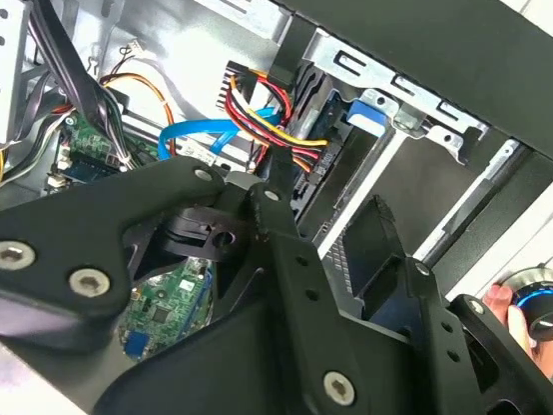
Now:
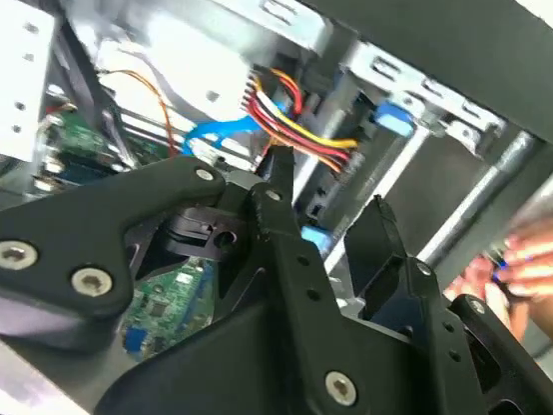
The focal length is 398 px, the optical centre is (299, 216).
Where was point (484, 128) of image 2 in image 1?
[464, 132]
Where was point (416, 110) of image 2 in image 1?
[390, 110]
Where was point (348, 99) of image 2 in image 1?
[323, 98]
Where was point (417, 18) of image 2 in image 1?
[380, 9]
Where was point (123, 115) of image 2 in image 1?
[129, 118]
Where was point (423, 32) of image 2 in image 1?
[388, 24]
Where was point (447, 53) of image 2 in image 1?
[415, 47]
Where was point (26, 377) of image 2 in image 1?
on the gripper
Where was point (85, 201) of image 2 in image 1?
on the gripper
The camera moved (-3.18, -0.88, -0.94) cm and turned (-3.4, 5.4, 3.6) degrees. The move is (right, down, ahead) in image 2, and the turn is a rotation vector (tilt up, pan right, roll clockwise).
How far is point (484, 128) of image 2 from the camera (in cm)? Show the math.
In image 1: (464, 132)
Lens distortion: small
Without the rotation = (464, 132) rotated by (3.4, -5.4, -3.6) degrees = (418, 101)
Disparity in x = 418 - 484 = -66 px
Pixels from centre = 418 - 299 = 119 px
Depth = (focal length * move right - pixels from centre * move ahead) / disparity = (398 * (-3.18) - 119 * (-0.94)) / (-66) = (-1265.64 - (-111.86)) / (-66) = -1153.78 / (-66) = 17.5 cm
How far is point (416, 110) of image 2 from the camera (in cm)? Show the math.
In image 1: (390, 110)
Lens distortion: small
Without the rotation = (390, 110) rotated by (3.4, -5.4, -3.6) degrees = (345, 82)
Disparity in x = 345 - 416 = -71 px
Pixels from centre = 345 - 299 = 46 px
Depth = (focal length * move right - pixels from centre * move ahead) / disparity = (398 * (-3.18) - 46 * (-0.94)) / (-71) = (-1265.64 - (-43.24)) / (-71) = -1222.4 / (-71) = 17.2 cm
